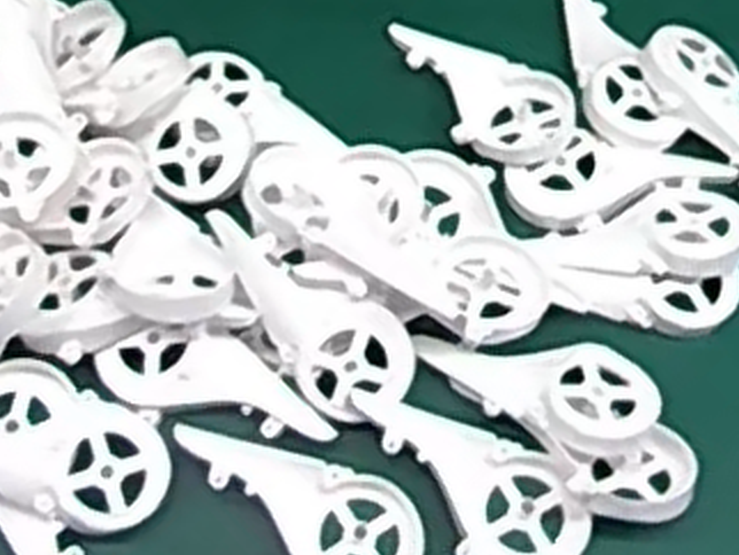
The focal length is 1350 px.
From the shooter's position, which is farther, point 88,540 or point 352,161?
point 352,161

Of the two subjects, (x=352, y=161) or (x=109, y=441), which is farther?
(x=352, y=161)

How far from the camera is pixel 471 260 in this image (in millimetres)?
525

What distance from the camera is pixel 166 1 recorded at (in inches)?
23.57

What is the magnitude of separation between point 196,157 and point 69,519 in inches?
5.86

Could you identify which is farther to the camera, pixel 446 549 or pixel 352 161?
pixel 352 161

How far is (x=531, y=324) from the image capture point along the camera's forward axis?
1.680 ft

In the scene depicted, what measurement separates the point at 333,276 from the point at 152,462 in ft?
0.304

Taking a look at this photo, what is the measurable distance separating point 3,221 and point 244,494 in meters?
0.134

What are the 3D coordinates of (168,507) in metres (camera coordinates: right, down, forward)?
(-0.071, 0.081, 0.486)

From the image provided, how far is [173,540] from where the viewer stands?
0.483 meters

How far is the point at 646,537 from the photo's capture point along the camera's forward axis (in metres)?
0.492

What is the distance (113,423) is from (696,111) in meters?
0.264

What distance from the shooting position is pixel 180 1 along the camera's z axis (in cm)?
59.9

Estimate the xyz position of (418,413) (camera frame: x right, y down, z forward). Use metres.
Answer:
(0.018, 0.050, 0.507)

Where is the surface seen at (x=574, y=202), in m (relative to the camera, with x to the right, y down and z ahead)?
(0.082, -0.030, 0.543)

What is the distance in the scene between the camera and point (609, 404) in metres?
0.497

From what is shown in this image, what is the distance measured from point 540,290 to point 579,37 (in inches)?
5.09

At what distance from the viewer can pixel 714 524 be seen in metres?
0.499

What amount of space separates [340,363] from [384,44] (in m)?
0.159

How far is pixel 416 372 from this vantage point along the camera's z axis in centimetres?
51.2
